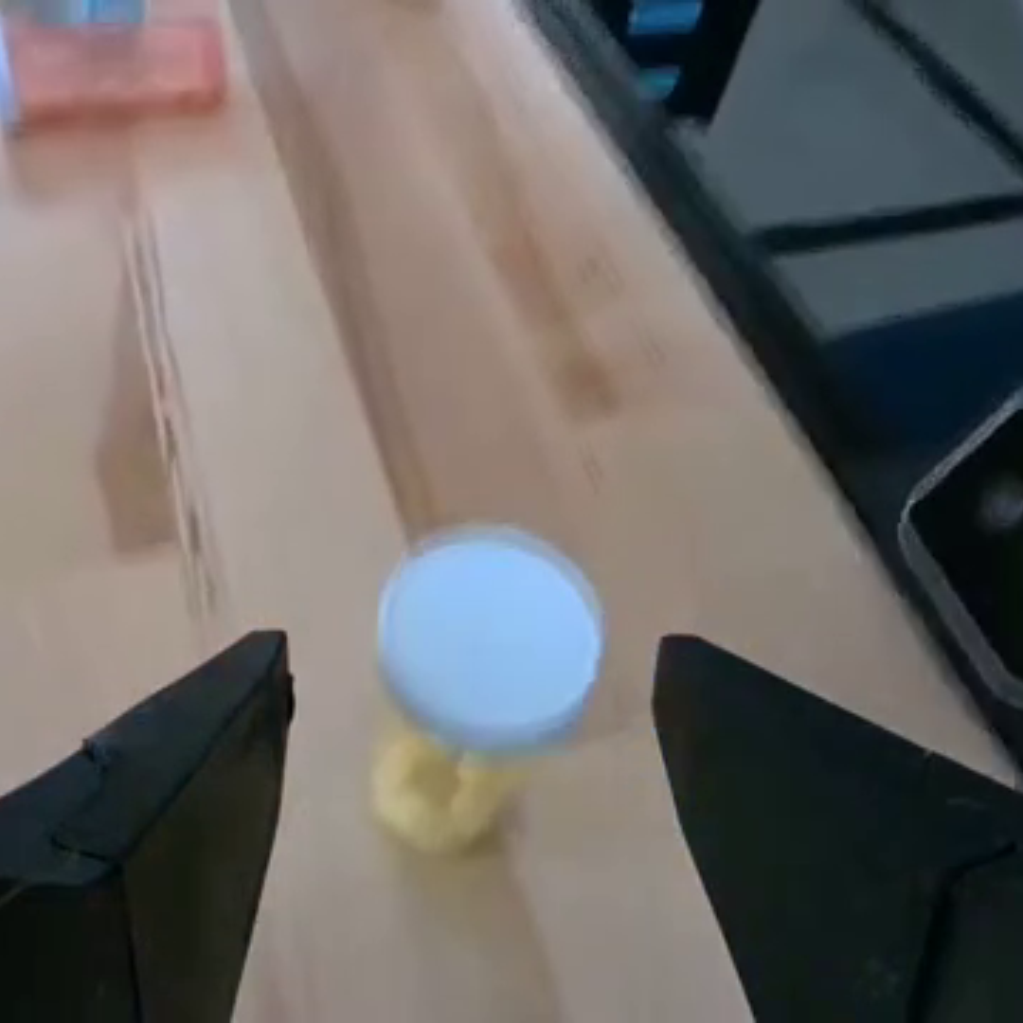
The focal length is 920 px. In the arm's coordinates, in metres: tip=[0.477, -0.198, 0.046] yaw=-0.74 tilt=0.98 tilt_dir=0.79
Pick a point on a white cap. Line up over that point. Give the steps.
White cap: at (493, 612)
Going straight down, the gripper lands at: (491, 679)
Gap right in the picture ≈ -0.001 m
Gap up in the picture ≈ 0.004 m
Picture right, in the arm's axes = (cos(yaw), sin(yaw)) = (cos(-0.74), sin(-0.74)) = (0.738, -0.674)
Picture up, in the arm's axes = (-sin(yaw), cos(yaw)) = (0.674, 0.738)
Move = gap right · picture right + gap up · picture up = -0.001 · (0.738, -0.674) + 0.004 · (0.674, 0.738) = (0.002, 0.004) m
New position = tip + move = (0.477, -0.198) + (0.002, 0.004) = (0.479, -0.194) m
Distance to move = √(0.002² + 0.004²) = 0.004 m
Lined up before moving (within 0.02 m)? 0.004 < 0.02, so yes
